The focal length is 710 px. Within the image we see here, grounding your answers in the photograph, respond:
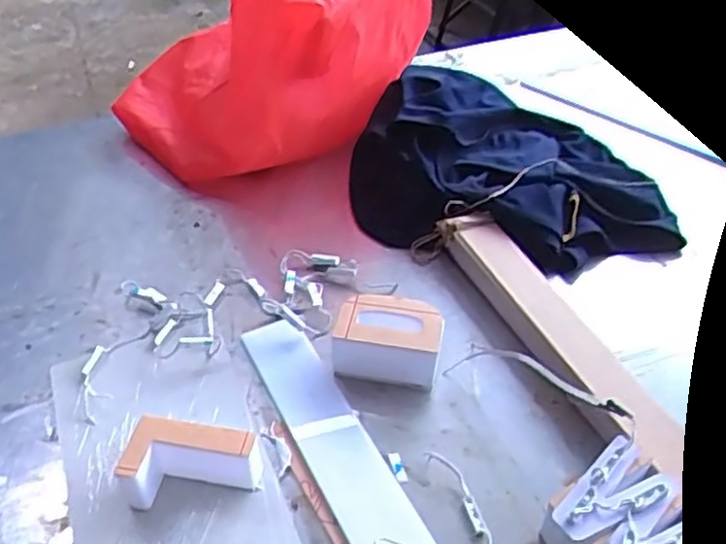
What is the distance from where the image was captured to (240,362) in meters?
0.579

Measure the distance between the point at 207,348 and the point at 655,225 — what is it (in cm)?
43.7

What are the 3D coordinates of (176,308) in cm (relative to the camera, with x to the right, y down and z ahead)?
(-16.1, 3.1, 61.3)

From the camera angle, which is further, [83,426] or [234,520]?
[83,426]

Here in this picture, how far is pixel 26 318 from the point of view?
0.617m

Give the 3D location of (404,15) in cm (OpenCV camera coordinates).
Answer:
(4.7, -29.3, 81.3)

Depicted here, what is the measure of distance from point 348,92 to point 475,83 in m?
0.147

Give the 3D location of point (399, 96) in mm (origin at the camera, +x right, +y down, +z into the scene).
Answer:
(40, -193, 784)

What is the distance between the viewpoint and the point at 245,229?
732 mm

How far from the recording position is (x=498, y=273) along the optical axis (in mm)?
622

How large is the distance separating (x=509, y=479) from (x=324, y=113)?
45.0 cm

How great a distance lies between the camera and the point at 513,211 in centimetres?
64.6

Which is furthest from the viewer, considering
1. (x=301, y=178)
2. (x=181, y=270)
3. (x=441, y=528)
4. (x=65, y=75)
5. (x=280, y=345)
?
(x=65, y=75)

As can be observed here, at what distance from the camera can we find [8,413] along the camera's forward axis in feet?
1.782

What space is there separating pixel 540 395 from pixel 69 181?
1.816 ft

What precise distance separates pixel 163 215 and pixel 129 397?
23.7 centimetres

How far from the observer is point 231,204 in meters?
0.746

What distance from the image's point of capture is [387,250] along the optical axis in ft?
2.233

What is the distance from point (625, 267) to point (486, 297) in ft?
0.545

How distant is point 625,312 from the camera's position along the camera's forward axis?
721mm

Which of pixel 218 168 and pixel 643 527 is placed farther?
pixel 218 168

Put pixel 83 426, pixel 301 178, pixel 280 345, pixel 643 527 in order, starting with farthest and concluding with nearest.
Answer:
1. pixel 301 178
2. pixel 280 345
3. pixel 83 426
4. pixel 643 527

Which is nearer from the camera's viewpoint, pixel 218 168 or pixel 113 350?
pixel 113 350
